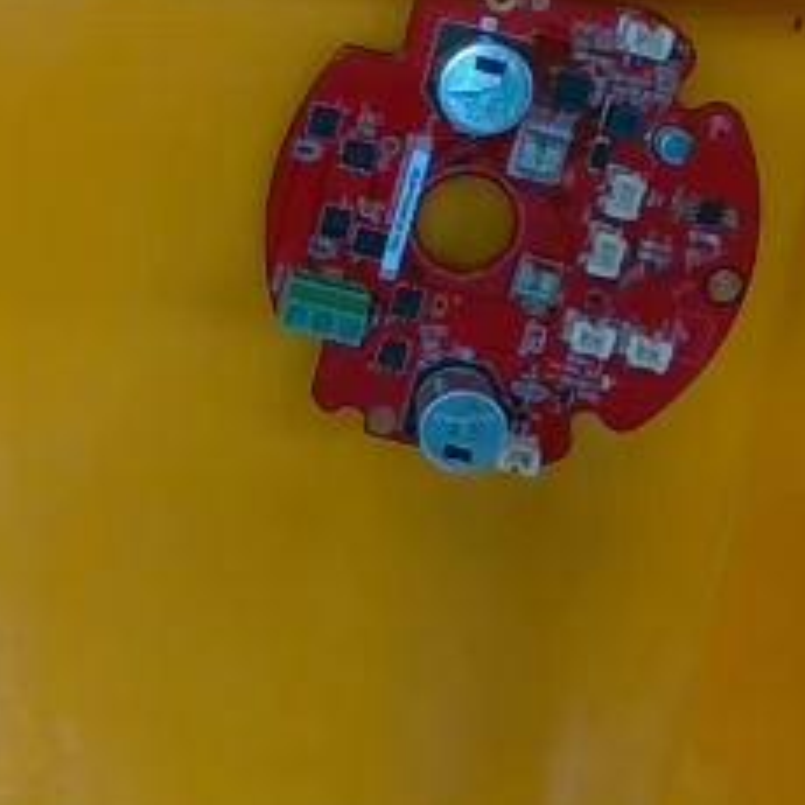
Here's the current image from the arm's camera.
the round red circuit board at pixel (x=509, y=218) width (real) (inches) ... 4
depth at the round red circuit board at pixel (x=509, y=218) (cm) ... 26
